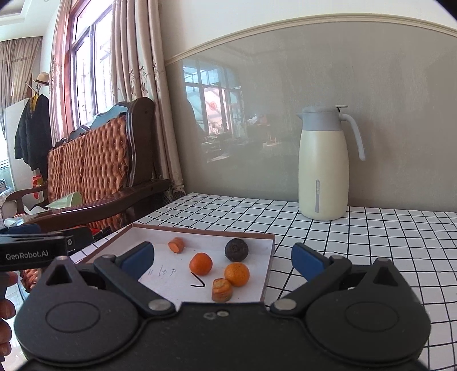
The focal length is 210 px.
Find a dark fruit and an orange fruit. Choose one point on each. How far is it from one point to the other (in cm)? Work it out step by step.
Dark fruit: at (237, 250), depth ≈ 37.2 cm
Orange fruit: at (237, 272), depth ≈ 31.0 cm
Gap in the image plane ≈ 1.9 cm
Depth gap = 37.2 - 31.0 = 6.2 cm
Distance = √(gap in the image plane² + depth gap²) = √(1.9² + 6.2²) = 6.5 cm
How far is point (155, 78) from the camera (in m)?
0.734
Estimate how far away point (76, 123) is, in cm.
161.6
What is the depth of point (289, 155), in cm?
61.4
